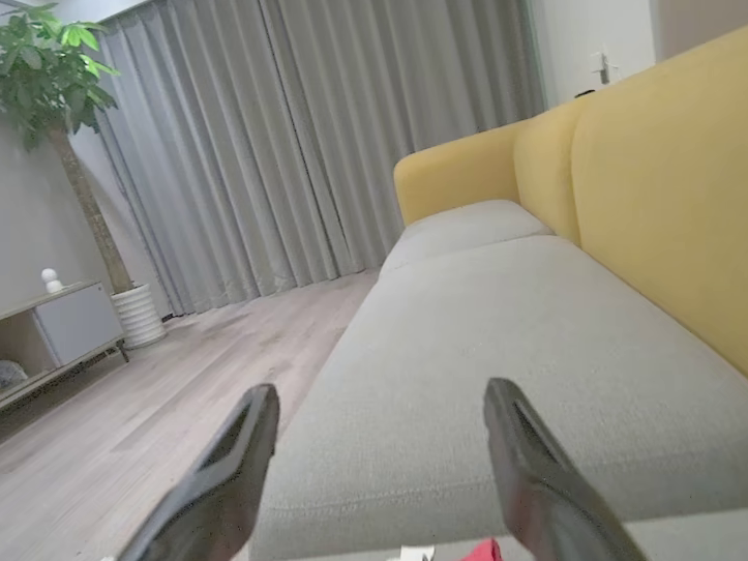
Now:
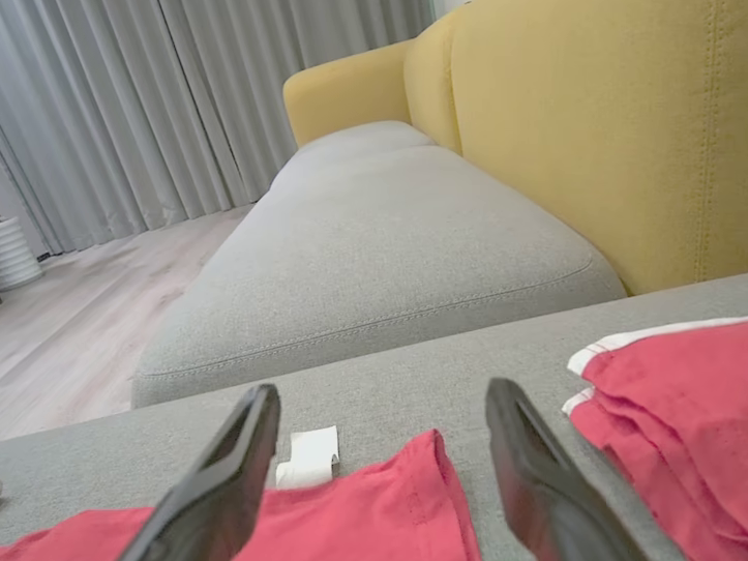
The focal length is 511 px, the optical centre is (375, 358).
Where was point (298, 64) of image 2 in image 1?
[408, 144]
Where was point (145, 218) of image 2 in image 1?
[258, 286]
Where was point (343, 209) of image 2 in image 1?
[465, 320]
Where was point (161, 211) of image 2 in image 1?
[274, 279]
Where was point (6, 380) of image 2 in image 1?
[126, 443]
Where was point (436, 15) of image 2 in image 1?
[548, 98]
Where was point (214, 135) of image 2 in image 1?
[326, 210]
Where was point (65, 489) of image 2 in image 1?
out of view
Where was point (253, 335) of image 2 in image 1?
[378, 478]
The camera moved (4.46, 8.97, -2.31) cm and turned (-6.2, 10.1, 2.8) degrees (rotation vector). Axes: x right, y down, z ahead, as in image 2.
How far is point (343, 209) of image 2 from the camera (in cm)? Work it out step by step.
Same point in image 1: (465, 320)
Lens distortion: small
With the camera's turn undone = (465, 320) rotated by (6.2, -10.1, -2.8) degrees = (371, 262)
Parallax in y = 262 − 209 = 53 px
Pixels from centre = 262 − 358 = -96 px
Depth = (focal length × move down − pixels from centre × move ahead) / parallax = (511 × 8.97 − (-96) × (-2.31)) / 53 = (4583.67 − 221.76) / 53 = 4361.91 / 53 = 82.3 cm
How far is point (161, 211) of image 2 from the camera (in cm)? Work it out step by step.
Same point in image 1: (274, 279)
Lens distortion: small
With the camera's turn undone = (274, 279) rotated by (6.2, -10.1, -2.8) degrees = (167, 223)
Parallax in y = 223 − 211 = 12 px
Pixels from centre = 223 − 358 = -135 px
Depth = (focal length × move down − pixels from centre × move ahead) / parallax = (511 × 8.97 − (-135) × (-2.31)) / 12 = (4583.67 − 311.85) / 12 = 4271.82 / 12 = 356.0 cm
